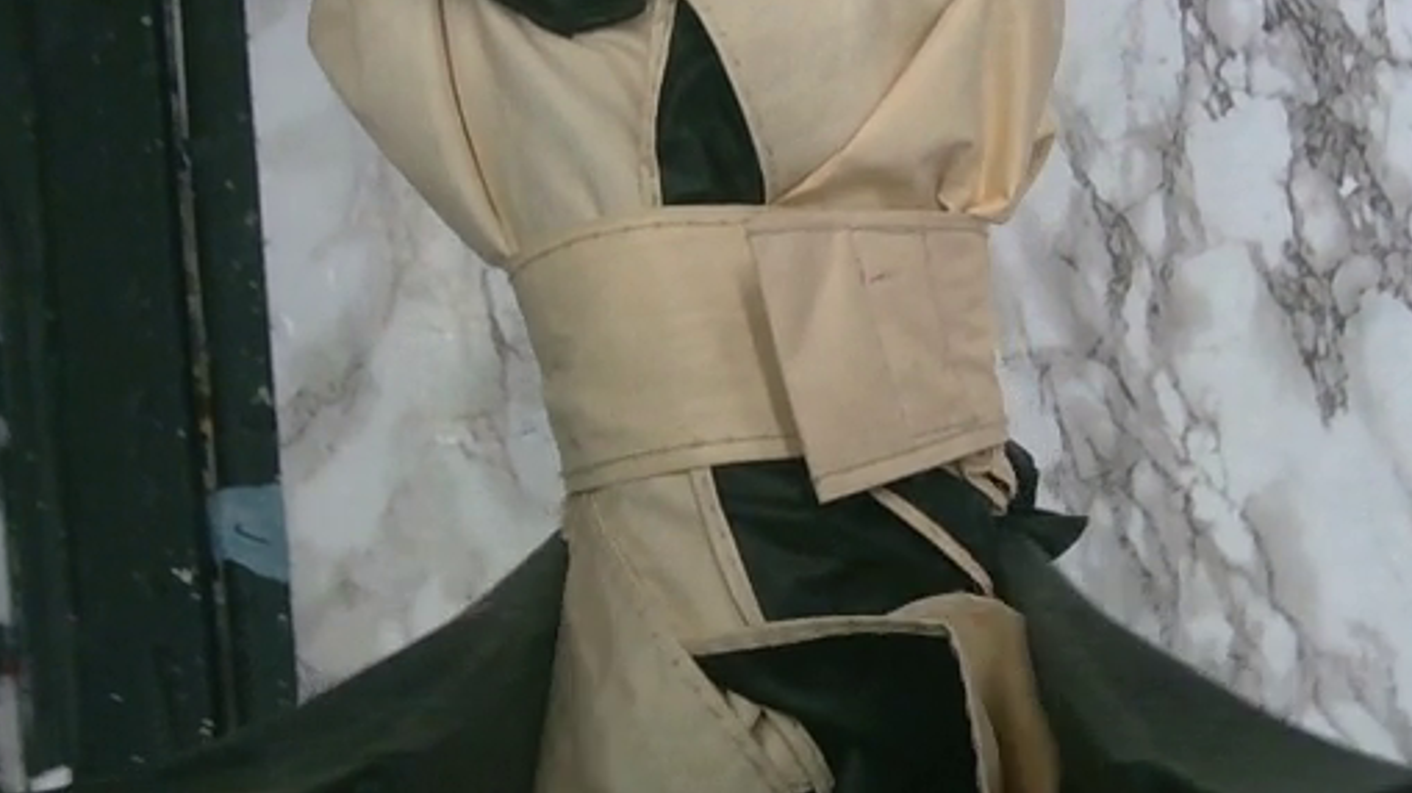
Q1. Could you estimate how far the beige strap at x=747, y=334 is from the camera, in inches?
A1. Looks like 4.6 in.

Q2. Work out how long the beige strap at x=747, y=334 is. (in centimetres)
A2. Looks like 5.3 cm.

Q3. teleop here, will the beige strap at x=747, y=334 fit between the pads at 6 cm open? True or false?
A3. true

